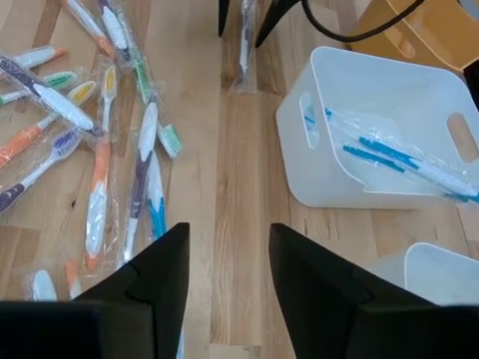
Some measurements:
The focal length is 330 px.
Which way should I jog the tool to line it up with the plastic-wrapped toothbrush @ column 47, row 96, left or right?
left
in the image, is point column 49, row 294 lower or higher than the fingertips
lower
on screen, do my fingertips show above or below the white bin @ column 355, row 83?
below
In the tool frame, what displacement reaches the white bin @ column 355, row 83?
158 mm to the right, 33 mm up, 270 mm forward
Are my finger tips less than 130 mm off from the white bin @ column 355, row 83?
no
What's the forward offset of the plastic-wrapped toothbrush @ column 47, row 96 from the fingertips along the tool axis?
approx. 179 mm
